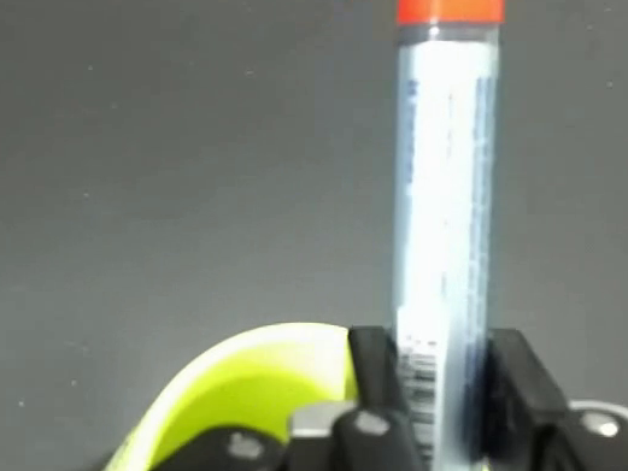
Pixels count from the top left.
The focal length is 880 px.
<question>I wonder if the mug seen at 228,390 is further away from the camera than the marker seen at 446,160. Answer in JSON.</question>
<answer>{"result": true}</answer>
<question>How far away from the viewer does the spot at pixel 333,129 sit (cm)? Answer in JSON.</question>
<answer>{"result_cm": 35.6}</answer>
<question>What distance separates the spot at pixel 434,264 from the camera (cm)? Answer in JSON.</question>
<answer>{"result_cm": 15.6}</answer>
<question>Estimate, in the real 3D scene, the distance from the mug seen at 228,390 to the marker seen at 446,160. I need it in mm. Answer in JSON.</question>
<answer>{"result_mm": 78}</answer>
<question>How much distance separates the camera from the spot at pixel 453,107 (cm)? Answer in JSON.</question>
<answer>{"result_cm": 15.4}</answer>
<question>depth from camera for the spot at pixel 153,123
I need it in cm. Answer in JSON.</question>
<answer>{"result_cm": 32.6}</answer>
